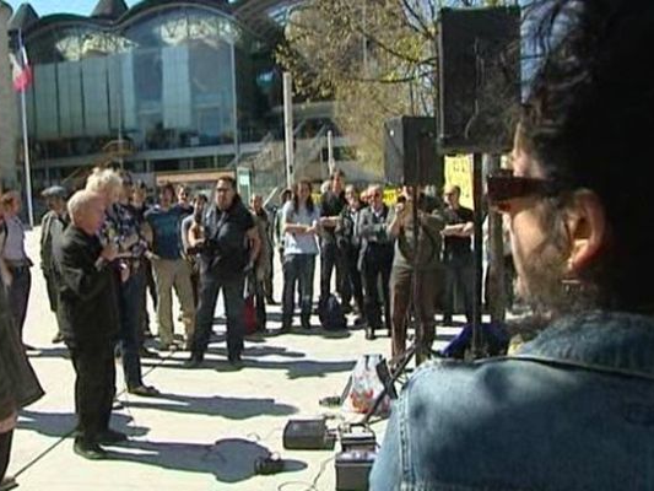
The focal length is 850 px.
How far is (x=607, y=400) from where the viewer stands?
0.73 m

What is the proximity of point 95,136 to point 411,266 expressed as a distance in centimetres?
6321

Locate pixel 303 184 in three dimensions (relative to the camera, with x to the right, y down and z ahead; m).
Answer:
(-0.29, -0.75, 10.59)

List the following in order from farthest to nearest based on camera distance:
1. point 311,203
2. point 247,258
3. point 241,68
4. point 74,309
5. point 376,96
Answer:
point 241,68
point 376,96
point 311,203
point 247,258
point 74,309

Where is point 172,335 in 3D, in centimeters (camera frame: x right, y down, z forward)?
(-162, 95, 896)

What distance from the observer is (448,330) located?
986 centimetres

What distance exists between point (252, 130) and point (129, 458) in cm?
5666

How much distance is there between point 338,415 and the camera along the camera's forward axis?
626 centimetres

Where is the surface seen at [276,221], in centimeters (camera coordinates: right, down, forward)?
(-83, -39, 1405)

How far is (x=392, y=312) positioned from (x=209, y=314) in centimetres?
175

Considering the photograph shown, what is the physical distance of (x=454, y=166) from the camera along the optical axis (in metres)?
13.4

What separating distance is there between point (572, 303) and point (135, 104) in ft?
217

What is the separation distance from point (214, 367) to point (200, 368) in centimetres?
13

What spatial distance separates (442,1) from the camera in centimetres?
1123

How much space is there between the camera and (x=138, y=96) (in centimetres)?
6386

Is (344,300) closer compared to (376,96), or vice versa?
(344,300)

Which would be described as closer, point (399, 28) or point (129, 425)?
point (129, 425)

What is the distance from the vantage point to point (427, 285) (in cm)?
793

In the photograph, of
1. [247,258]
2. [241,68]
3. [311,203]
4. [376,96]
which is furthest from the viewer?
[241,68]

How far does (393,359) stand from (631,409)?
7044 millimetres

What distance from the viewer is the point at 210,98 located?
201ft

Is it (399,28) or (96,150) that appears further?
(96,150)

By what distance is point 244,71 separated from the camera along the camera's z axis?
199 feet
